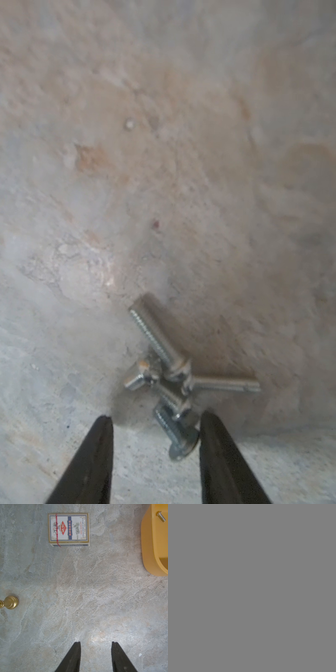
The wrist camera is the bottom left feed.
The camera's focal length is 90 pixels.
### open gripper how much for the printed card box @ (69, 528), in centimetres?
8.4 centimeters.

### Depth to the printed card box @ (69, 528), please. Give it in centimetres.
19.9 centimeters.

